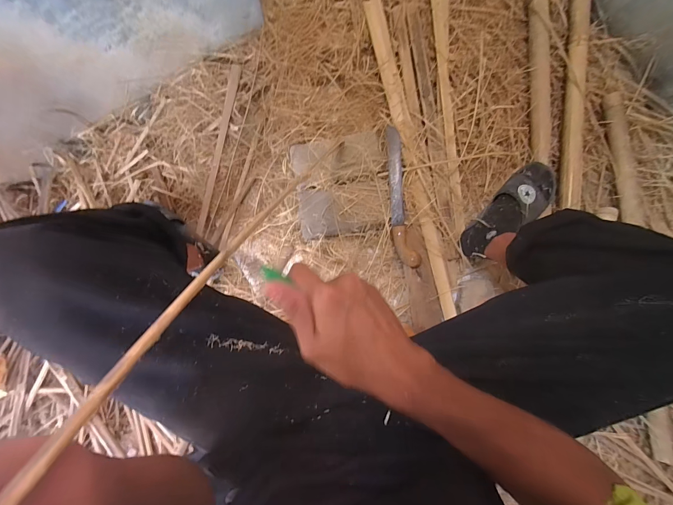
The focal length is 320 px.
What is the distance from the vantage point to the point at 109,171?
782 millimetres

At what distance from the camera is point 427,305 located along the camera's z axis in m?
0.702

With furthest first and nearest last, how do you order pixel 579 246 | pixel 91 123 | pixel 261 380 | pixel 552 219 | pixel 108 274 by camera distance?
pixel 91 123
pixel 552 219
pixel 579 246
pixel 261 380
pixel 108 274

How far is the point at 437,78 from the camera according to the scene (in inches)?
31.00

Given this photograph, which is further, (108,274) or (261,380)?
(261,380)

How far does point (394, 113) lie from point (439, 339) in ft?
1.861

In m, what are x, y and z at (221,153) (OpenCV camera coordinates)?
(-0.287, -0.247, 0.790)

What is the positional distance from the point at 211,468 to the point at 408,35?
0.949 metres

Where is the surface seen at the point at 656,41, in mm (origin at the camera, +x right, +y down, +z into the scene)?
(752, -495, 765)

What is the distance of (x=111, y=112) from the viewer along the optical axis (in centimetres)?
77.5

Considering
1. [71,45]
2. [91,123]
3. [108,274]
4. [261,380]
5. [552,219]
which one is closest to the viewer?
[108,274]

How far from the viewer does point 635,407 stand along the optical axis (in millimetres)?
313

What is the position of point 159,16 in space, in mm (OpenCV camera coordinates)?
(-364, -485, 652)

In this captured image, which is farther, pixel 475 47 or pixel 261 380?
pixel 475 47

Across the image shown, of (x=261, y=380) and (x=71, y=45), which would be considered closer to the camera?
(x=261, y=380)

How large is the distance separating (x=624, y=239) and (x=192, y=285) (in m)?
0.509

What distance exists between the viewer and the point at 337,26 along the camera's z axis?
78.6 centimetres

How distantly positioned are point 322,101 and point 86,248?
637mm

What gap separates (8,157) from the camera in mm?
731

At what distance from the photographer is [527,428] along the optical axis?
0.255m

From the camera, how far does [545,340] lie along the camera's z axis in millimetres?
356

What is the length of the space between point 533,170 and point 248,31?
0.772 meters

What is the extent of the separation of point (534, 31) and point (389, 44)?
35.6cm
